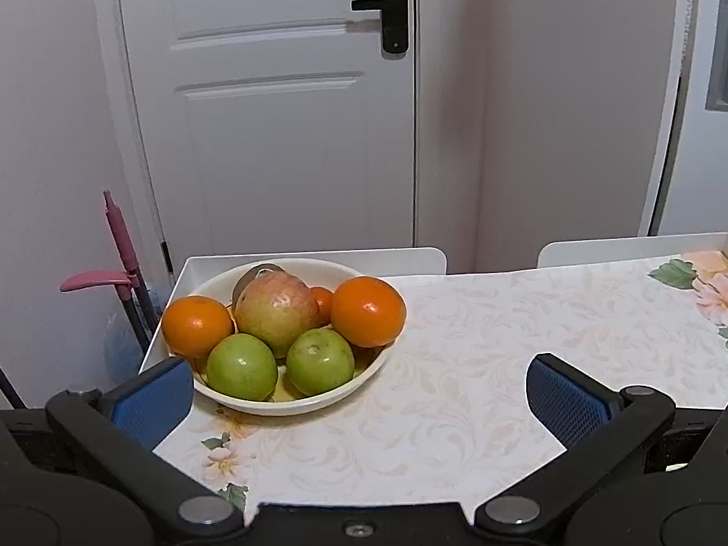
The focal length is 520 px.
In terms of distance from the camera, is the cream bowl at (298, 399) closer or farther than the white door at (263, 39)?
closer
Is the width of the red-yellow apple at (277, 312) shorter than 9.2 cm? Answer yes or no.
yes
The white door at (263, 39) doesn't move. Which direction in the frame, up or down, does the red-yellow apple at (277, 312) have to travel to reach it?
up
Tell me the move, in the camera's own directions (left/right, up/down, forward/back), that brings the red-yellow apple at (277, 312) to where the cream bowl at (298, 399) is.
right by 1.6 cm, then down by 7.2 cm, then back by 0.2 cm
